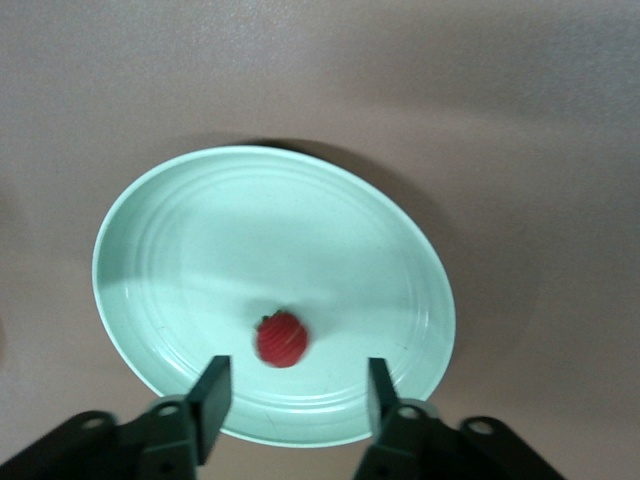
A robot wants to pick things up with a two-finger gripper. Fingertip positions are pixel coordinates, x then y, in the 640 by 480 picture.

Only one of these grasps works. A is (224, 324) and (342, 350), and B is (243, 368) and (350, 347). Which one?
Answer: A

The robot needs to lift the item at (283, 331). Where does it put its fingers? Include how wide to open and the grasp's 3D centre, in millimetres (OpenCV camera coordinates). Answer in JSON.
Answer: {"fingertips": [[232, 354], [336, 321]], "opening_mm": 74, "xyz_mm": [-25, 58, 235]}

